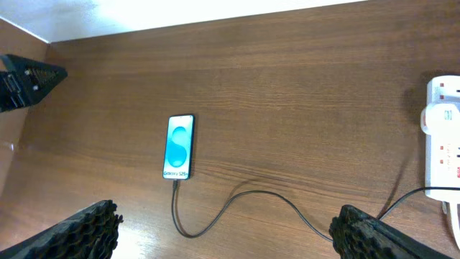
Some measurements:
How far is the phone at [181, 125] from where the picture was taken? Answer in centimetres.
58.5 cm
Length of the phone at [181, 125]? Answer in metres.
0.156 m
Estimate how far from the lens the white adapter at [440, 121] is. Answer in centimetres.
35.6 cm
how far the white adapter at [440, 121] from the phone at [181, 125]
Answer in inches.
19.7 in
